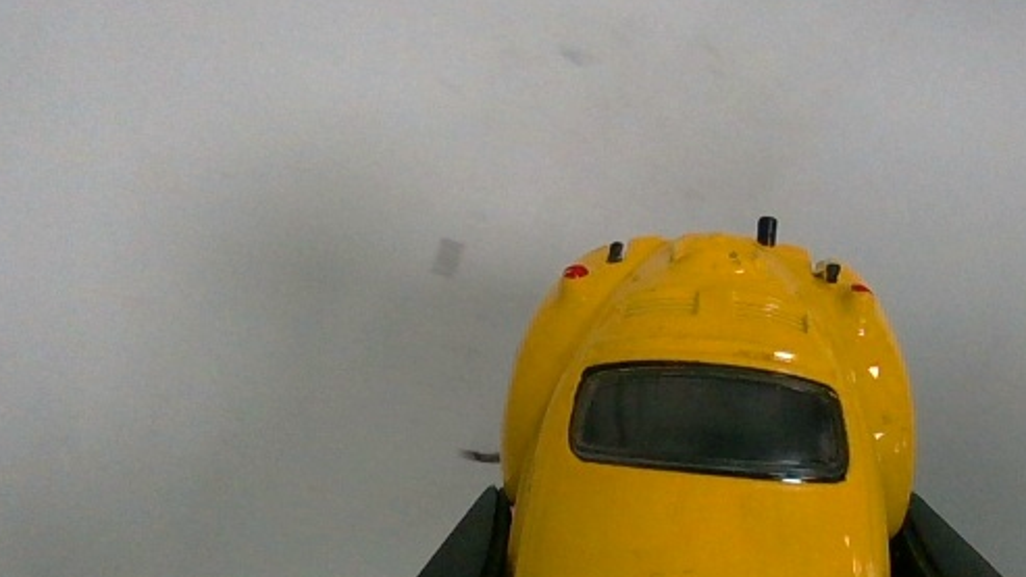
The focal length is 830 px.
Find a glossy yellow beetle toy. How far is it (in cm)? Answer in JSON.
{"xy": [708, 432], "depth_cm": 7.6}
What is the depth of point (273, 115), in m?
0.219
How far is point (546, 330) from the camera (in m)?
0.095
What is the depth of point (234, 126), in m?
0.221
